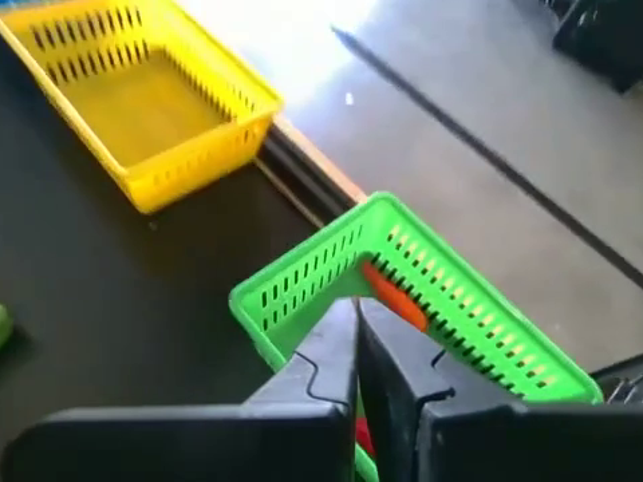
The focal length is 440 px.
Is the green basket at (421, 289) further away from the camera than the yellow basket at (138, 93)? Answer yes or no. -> No
